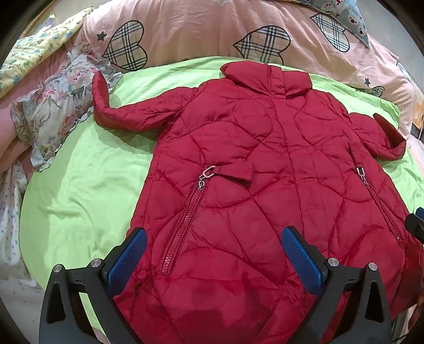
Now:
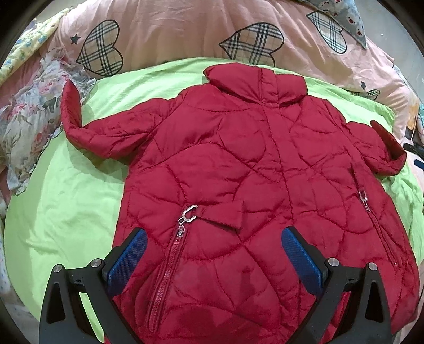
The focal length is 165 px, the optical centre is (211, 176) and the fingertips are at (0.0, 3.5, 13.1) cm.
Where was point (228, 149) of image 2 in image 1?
[241, 126]
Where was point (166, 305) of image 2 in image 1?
[182, 247]
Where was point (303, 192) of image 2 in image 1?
[304, 163]
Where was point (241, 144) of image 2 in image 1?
[251, 123]
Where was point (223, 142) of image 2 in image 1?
[236, 120]
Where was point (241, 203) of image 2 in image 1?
[251, 162]
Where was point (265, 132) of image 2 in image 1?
[272, 116]
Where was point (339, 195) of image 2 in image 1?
[337, 168]
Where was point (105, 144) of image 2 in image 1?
[139, 118]
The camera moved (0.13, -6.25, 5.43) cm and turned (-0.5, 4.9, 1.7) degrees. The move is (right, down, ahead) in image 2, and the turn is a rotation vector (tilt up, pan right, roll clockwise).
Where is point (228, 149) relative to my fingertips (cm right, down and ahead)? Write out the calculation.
Same point in image 1: (241, 126)
Lens distortion: too large to triangulate
Estimated depth ≈ 27.6 cm
Right of the camera = (x − centre x) × depth ÷ focal length = (228 − 211) × 27.6 ÷ 165 = 2.8 cm
Down from the camera = (y − centre y) × depth ÷ focal length = (149 − 176) × 27.6 ÷ 165 = -4.5 cm
From the fingertips = (right, down, depth) − fingertips = (2.8, -4.5, 27.6) − (0.0, 3.5, 13.1) = (2.8, -8.0, 14.5) cm
Between the fingers? no
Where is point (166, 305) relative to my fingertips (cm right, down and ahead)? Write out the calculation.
Same point in image 1: (182, 247)
Lens distortion: too large to triangulate
Estimated depth ≈ 14.9 cm
Right of the camera ≈ -5.5 cm
Down from the camera ≈ 15.9 cm
From the fingertips = (right, down, depth) − fingertips = (-5.5, 15.9, 14.9) − (0.0, 3.5, 13.1) = (-5.5, 12.4, 1.8) cm
Between the fingers? no
